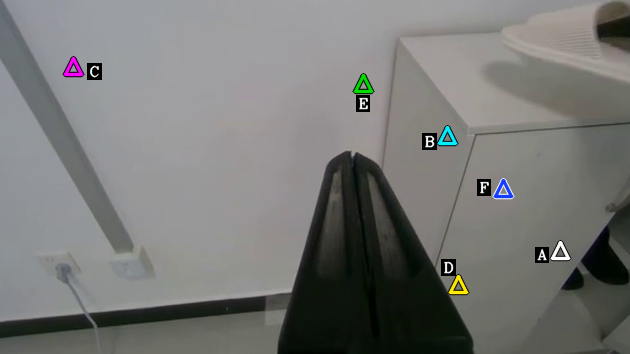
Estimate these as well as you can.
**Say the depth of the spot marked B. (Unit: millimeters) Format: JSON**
{"answer_mm": 346}

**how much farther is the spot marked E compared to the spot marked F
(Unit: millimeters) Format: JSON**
{"answer_mm": 193}

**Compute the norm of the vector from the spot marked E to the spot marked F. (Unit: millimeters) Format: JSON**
{"answer_mm": 264}

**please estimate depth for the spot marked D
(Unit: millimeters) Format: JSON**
{"answer_mm": 444}

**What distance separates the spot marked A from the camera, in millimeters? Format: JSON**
{"answer_mm": 429}

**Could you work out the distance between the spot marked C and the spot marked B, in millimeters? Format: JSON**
{"answer_mm": 465}

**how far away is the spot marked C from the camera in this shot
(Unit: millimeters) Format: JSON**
{"answer_mm": 471}

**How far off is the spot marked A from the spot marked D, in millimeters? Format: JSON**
{"answer_mm": 127}

